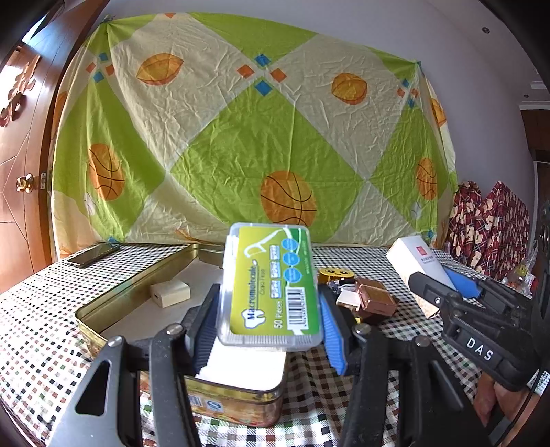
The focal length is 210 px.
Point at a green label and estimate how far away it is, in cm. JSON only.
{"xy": [274, 300], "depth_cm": 10.0}
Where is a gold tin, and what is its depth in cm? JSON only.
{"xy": [239, 405], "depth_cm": 9.7}
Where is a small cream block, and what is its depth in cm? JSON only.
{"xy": [167, 294], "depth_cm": 24.1}
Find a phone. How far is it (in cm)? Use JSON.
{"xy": [98, 250], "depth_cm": 40.3}
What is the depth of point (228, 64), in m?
0.422
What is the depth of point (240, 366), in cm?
16.1
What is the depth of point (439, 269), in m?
0.145
